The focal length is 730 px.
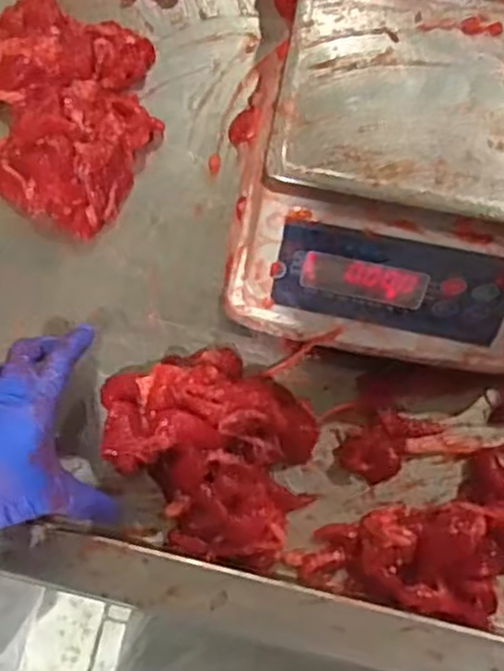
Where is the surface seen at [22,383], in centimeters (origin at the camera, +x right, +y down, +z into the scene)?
(-15.1, 3.2, 47.4)

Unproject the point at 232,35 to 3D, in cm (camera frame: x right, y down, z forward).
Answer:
(-1.8, -28.2, 67.9)

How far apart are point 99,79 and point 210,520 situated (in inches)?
15.11

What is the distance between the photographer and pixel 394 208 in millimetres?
483

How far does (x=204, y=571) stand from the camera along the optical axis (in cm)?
49.5

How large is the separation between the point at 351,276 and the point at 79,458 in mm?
246

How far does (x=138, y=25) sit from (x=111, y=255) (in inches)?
9.47

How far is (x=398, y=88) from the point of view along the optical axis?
0.492 meters

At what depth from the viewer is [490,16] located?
517 millimetres

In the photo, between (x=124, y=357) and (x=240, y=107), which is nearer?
(x=124, y=357)

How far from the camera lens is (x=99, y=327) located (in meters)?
0.583

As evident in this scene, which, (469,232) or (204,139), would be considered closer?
(469,232)

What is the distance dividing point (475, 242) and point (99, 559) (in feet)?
1.083

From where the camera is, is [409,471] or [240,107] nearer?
[409,471]

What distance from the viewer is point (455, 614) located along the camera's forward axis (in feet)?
1.718

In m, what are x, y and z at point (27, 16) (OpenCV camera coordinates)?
(-0.197, -0.280, 0.622)

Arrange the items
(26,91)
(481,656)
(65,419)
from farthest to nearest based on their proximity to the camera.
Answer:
(26,91)
(65,419)
(481,656)

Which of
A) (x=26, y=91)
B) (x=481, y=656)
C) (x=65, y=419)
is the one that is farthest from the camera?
(x=26, y=91)

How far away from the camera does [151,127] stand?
627mm

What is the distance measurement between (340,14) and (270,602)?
0.404m

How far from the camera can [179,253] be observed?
608 mm

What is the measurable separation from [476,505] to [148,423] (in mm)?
243

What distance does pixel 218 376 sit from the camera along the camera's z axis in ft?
1.798
